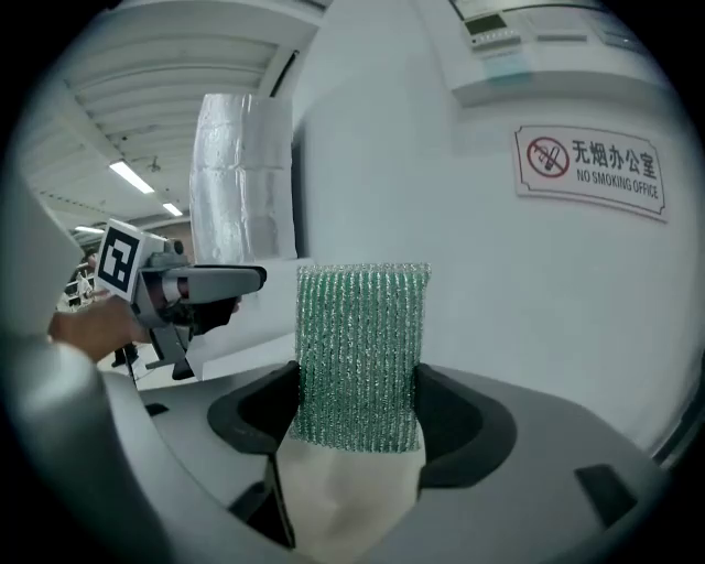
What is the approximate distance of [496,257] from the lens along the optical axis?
210mm

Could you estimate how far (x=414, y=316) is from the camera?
0.269 ft

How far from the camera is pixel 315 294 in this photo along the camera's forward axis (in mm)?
92

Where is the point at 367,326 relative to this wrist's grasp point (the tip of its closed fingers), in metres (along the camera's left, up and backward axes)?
(-0.013, 0.030, 0.022)

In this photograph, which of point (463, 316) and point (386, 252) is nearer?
point (463, 316)

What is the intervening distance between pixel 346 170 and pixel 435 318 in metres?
0.459

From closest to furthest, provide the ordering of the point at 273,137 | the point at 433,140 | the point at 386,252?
1. the point at 433,140
2. the point at 386,252
3. the point at 273,137

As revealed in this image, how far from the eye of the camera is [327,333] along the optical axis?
87 millimetres

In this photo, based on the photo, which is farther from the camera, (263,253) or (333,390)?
(263,253)

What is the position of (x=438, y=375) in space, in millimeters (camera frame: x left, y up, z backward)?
(-37, -41, -64)

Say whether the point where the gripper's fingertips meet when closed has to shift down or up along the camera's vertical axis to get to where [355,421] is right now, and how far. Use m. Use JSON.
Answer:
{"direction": "down", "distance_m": 0.021}

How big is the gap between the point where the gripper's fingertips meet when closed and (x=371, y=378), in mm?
33

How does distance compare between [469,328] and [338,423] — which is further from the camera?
[469,328]

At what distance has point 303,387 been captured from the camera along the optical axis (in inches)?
3.20

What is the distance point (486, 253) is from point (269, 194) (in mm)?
638

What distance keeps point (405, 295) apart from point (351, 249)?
0.403m

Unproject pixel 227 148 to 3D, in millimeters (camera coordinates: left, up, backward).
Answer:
(423, 447, -379)

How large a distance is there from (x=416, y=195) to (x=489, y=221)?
147mm

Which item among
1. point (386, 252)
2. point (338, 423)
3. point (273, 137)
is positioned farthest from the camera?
point (273, 137)

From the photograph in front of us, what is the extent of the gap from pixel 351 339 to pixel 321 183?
604 millimetres

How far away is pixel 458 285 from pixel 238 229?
0.627m

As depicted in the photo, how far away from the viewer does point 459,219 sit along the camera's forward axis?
24.7cm

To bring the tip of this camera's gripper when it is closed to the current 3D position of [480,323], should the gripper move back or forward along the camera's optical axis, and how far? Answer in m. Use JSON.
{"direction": "forward", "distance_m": 0.131}

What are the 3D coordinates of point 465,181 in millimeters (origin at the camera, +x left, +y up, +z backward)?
(-185, 171, -224)

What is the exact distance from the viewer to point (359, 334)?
8.4cm

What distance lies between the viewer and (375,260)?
415 millimetres

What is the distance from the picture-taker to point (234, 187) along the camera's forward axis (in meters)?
0.429
